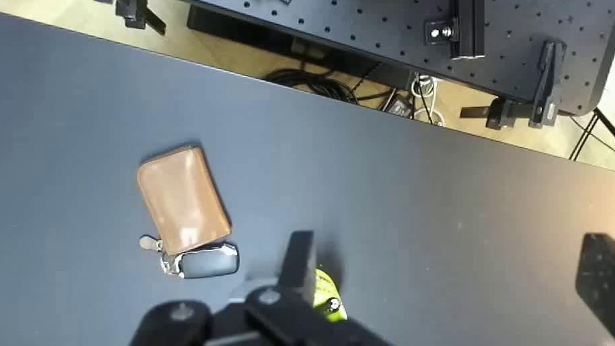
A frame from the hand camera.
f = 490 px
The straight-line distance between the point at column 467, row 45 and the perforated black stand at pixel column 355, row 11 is 133mm.
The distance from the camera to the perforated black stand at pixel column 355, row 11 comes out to 565mm.
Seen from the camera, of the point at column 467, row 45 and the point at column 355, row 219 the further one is the point at column 355, row 219.
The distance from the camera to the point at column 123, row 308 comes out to 623mm.
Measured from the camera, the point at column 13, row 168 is 590mm away.
